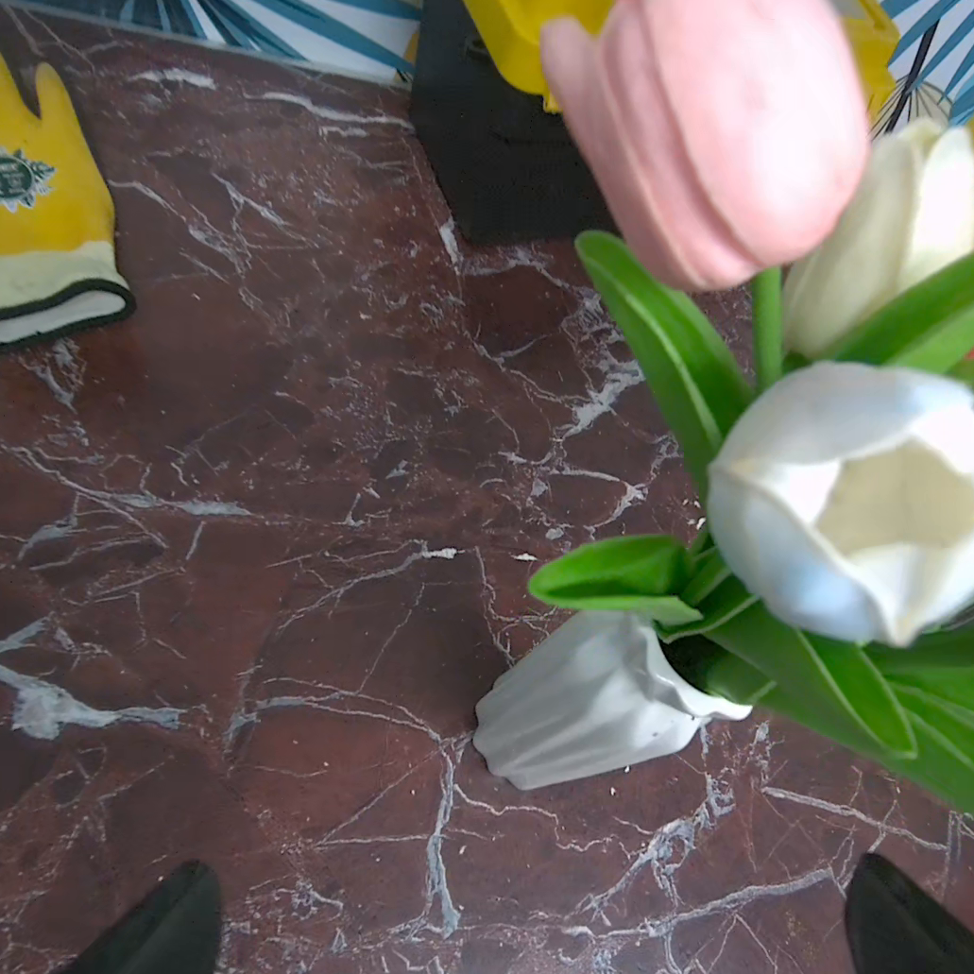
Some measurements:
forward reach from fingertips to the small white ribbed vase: 11.1 cm
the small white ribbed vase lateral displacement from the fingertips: Right: 1.9 cm
